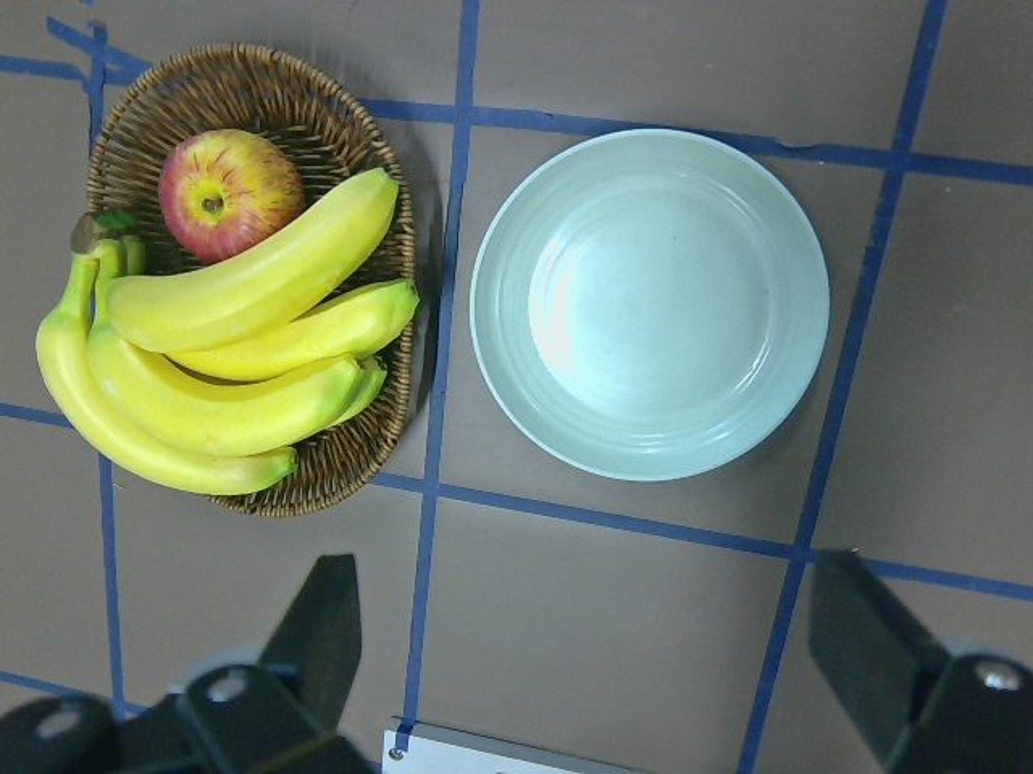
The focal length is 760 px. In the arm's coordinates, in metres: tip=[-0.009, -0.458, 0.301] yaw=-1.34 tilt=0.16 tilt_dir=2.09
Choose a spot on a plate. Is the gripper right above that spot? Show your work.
Plate: at (651, 286)
Going straight down, the gripper lands at: (636, 326)
Gap right in the image ≈ 0.008 m
Gap up in the image ≈ 0.024 m
Image right, in the arm's axes = (cos(yaw), sin(yaw)) = (cos(-1.34), sin(-1.34)) = (0.229, -0.973)
Image up, in the arm's axes = (-sin(yaw), cos(yaw)) = (0.973, 0.229)
Move = gap right × image right + gap up × image up = 0.008 × (0.229, -0.973) + 0.024 × (0.973, 0.229) = (0.025, -0.002) m
Goal = tip + move = (-0.009, -0.458) + (0.025, -0.002) = (0.016, -0.460) m
Length of the move = √(0.025² + (-0.002)²) = 0.025 m
Lined up (within 0.02 m)? 0.025 ≥ 0.02, so no
